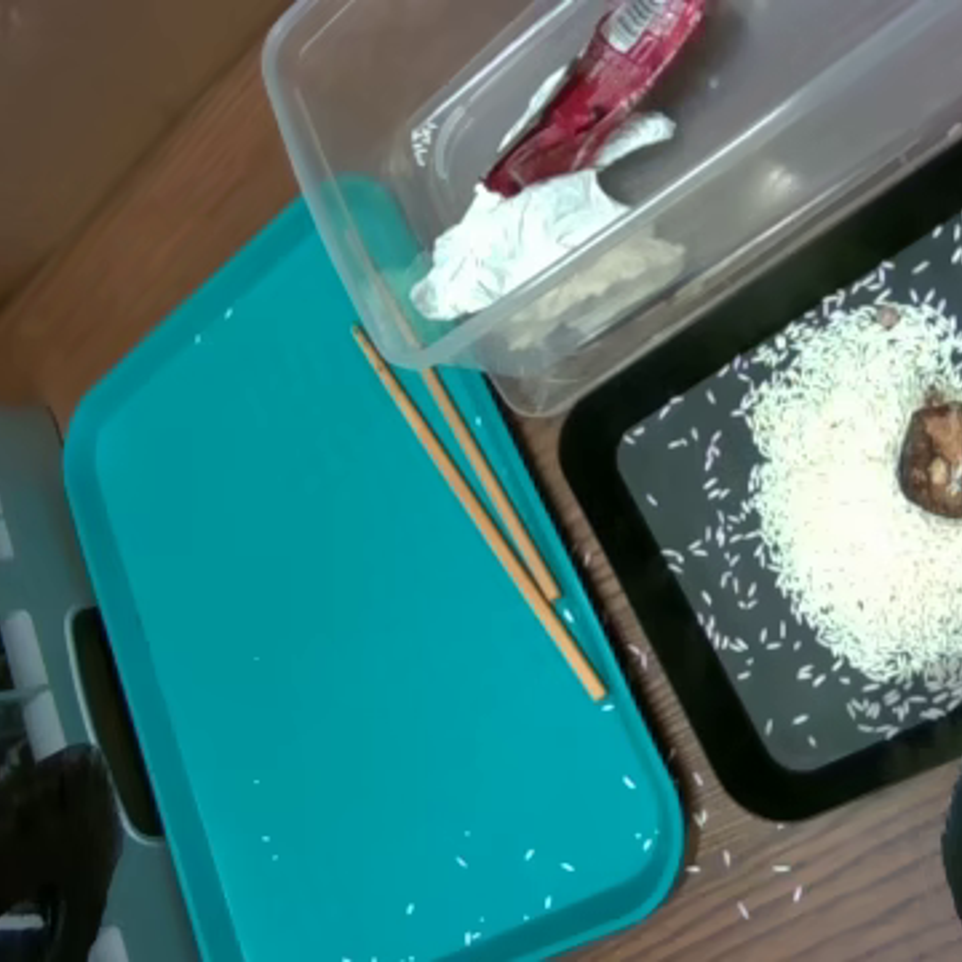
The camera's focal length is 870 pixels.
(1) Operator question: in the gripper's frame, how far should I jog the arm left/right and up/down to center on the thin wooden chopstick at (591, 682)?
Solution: 2.8 centimeters right, 17.6 centimeters down
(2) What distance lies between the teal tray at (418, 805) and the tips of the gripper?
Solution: 36.8 centimeters
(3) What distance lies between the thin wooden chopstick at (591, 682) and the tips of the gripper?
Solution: 30.5 centimeters
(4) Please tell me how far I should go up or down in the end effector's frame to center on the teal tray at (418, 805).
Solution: 25.9 centimeters down
